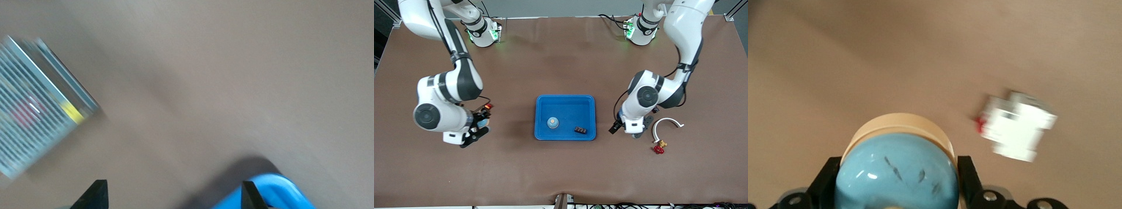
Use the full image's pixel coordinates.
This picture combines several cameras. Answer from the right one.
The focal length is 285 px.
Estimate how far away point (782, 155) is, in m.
0.440
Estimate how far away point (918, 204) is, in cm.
11.8
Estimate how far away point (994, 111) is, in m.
0.352
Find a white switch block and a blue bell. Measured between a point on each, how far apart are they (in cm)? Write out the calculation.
White switch block: pixel (1017, 125), depth ~ 34.7 cm
Blue bell: pixel (895, 166), depth ~ 12.1 cm
Difference in the image plane ~ 13.5 cm
Depth difference = 34.7 - 12.1 = 22.6 cm
Distance = sqrt(difference in the image plane**2 + depth difference**2) = sqrt(13.5**2 + 22.6**2) = 26.3 cm
